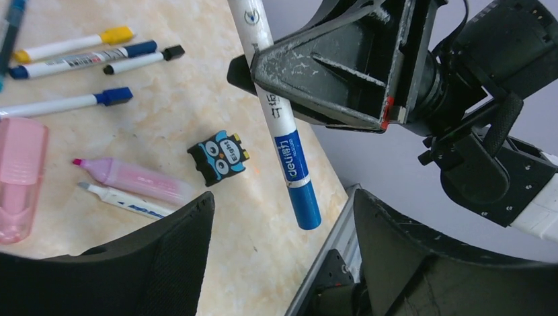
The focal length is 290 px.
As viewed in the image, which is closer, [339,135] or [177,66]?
[177,66]

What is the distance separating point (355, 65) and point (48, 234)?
23.6 cm

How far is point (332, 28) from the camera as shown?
0.151 meters

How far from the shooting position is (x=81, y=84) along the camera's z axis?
0.259 meters

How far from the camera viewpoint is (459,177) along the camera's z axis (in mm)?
219

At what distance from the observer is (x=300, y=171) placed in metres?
0.162

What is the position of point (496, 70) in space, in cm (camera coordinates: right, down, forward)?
(15.4, -6.2, 20.0)

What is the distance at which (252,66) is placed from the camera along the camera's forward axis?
0.132 m

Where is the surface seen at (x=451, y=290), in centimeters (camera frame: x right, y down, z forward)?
(3.7, 2.9, 6.1)

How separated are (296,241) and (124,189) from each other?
0.802 ft

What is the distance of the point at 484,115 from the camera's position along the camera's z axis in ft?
0.703

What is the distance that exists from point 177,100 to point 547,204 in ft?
1.170

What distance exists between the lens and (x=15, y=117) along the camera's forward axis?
0.682 feet

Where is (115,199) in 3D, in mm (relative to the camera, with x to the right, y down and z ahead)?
(-134, 34, 241)

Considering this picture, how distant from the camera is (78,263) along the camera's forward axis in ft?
0.165

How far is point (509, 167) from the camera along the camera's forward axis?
21.3 cm

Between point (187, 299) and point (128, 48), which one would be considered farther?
point (128, 48)

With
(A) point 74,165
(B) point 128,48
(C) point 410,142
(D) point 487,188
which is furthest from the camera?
(C) point 410,142

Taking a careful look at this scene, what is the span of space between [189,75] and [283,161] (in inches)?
10.10

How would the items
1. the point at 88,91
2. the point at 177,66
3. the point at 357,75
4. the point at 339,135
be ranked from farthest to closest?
1. the point at 339,135
2. the point at 177,66
3. the point at 88,91
4. the point at 357,75

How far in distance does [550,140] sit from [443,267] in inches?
21.66

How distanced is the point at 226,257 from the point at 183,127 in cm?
15.1

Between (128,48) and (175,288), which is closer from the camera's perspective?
(175,288)
